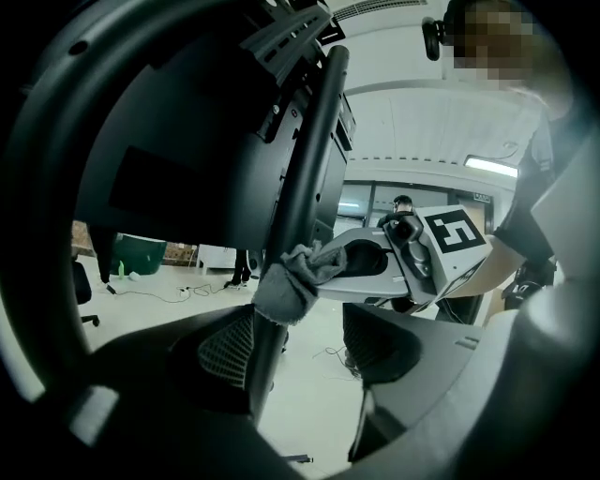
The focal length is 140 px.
camera range to the spot at [358, 349] (cm)	6.7
camera range to the spot at [358, 262] (cm)	16.8
the spot at [405, 204]/the spot at [305, 217] closer to camera	spot at [305, 217]
camera depth of the spot at [170, 267] (cm)	192.8
the spot at [170, 267]–the spot at [202, 146] distance (cm)	285.3
the spot at [347, 189] vs the spot at [202, 146] nearer camera	spot at [202, 146]
estimated 3D distance, the spot at [347, 189] to the spot at [305, 217] (cm)	361.0
